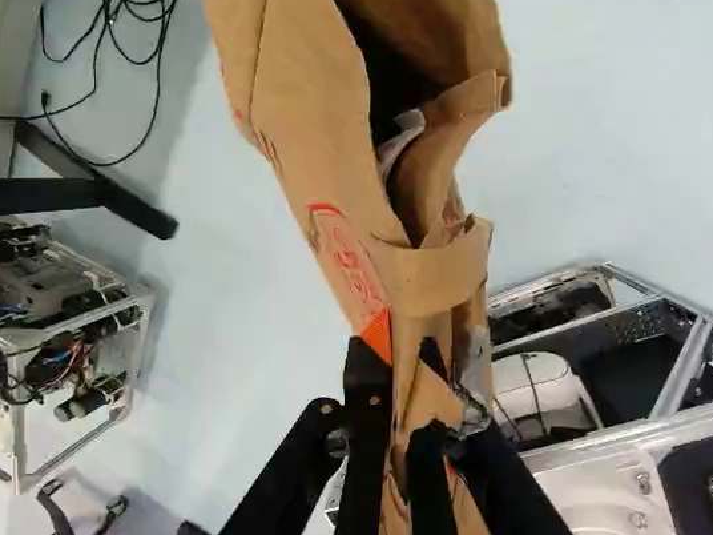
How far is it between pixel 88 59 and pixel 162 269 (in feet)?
2.04

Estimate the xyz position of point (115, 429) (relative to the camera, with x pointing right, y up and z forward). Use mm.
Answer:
(-953, -645, 1340)

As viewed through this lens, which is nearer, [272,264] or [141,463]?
[272,264]

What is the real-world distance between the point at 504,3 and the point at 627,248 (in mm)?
631

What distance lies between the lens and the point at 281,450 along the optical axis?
110 mm

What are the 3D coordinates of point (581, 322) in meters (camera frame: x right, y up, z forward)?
(0.372, -0.092, 0.482)

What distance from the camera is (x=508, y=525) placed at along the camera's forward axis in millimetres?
85

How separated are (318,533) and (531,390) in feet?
4.00

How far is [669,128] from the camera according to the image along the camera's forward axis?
625 mm

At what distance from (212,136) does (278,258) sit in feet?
1.23

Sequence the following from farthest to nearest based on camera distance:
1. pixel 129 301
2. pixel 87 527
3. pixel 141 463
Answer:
pixel 87 527 → pixel 141 463 → pixel 129 301

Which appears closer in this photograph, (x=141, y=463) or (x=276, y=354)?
(x=276, y=354)

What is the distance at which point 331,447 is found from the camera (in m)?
0.12

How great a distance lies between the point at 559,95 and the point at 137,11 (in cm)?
109.2

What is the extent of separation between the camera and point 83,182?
3.053 feet

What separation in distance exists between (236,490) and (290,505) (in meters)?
1.47

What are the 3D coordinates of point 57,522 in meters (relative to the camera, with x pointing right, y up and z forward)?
(-1.302, -1.113, 1.440)

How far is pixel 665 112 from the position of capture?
62.1cm

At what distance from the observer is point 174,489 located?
4.402ft

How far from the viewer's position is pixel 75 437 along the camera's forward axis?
55.57 inches

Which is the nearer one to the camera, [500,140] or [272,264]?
[500,140]

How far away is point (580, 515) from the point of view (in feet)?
0.94

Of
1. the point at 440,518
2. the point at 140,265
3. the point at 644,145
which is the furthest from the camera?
the point at 140,265
